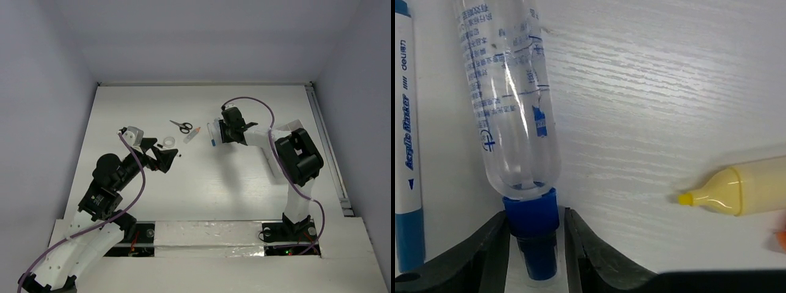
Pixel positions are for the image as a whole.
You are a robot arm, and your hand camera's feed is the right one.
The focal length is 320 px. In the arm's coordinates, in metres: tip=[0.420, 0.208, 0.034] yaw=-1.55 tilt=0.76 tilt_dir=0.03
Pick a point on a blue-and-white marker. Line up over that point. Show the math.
Blue-and-white marker: pixel (404, 143)
Going straight down, the gripper lands at: (536, 217)
Error right in the picture ~ -0.059 m
Error up in the picture ~ 0.036 m
Picture right, in the arm's axes = (cos(yaw), sin(yaw)) = (cos(-1.55), sin(-1.55)) = (0.021, -1.000)
Picture up, in the arm's axes = (-sin(yaw), cos(yaw)) = (1.000, 0.021)
Move = error right * picture right + error up * picture up = -0.059 * (0.021, -1.000) + 0.036 * (1.000, 0.021) = (0.035, 0.060) m
Target = tip + move = (0.420, 0.208) + (0.035, 0.060) = (0.455, 0.268) m
Distance to move = sqrt(0.035**2 + 0.060**2) = 0.069 m
Lined up already (within 0.02 m)? 0.069 >= 0.02, so no
